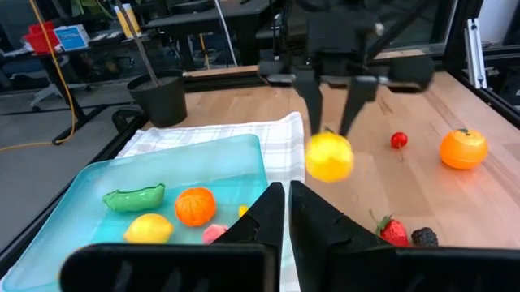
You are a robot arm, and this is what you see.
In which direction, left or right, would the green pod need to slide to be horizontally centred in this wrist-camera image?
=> Right
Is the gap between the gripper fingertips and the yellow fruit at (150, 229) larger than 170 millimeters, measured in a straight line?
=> Yes
